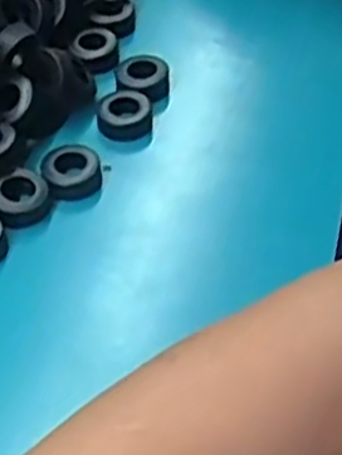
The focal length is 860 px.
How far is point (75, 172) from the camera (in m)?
0.54
